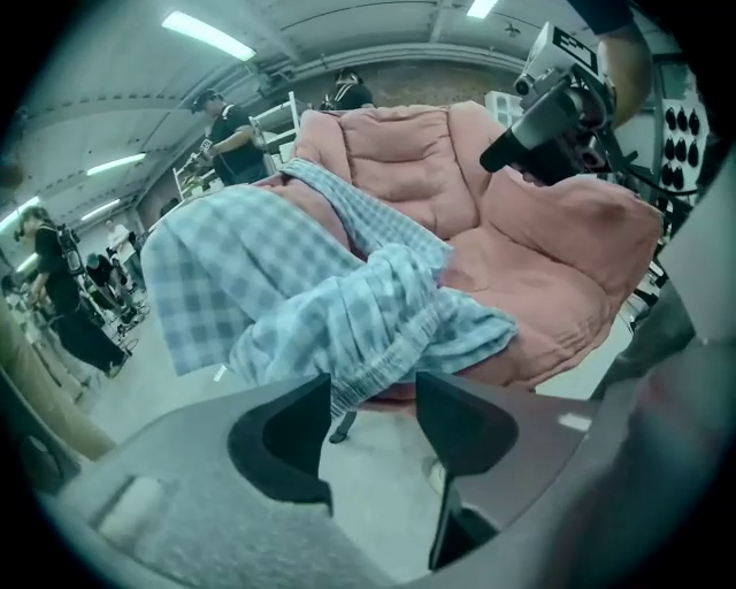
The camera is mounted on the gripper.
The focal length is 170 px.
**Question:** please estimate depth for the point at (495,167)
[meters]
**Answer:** 0.131

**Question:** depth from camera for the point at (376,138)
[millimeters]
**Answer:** 428

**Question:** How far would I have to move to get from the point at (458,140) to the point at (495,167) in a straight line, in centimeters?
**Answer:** 47.5

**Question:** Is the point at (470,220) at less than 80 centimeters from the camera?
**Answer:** Yep.

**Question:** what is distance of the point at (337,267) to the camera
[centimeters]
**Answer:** 18.2

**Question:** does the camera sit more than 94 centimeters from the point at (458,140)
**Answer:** Nope.

